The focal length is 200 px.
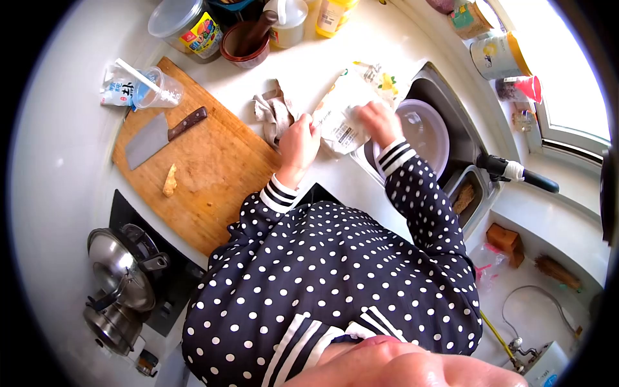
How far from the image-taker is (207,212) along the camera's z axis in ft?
1.443

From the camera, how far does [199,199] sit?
0.428m

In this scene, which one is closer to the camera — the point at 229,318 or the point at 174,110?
the point at 229,318

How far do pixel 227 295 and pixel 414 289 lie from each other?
0.232 meters

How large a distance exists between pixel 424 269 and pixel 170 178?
549mm

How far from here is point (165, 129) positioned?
35.4 centimetres

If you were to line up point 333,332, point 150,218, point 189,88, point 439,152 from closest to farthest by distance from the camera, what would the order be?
point 333,332 < point 189,88 < point 150,218 < point 439,152

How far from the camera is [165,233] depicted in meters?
0.490

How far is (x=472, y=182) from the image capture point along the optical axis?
2.126ft

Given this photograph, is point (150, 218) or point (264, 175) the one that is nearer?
point (264, 175)

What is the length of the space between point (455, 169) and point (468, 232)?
0.271 metres

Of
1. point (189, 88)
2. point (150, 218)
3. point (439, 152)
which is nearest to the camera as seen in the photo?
point (189, 88)

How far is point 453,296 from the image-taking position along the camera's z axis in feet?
0.583

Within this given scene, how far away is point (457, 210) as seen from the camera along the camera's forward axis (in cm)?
67.3

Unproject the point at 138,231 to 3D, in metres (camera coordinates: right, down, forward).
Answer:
(-0.567, 0.111, 0.446)

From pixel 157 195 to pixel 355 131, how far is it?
1.763 ft

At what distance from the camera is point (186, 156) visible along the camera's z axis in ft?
1.286

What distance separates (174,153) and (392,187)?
51.0 centimetres

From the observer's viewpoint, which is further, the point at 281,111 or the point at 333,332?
the point at 281,111

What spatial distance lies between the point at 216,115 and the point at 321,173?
11.20 inches

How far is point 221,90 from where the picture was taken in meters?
0.388

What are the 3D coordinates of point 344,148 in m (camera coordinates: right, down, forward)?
(0.066, -0.105, 0.413)

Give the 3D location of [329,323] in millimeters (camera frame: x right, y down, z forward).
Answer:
(17, 132, 177)
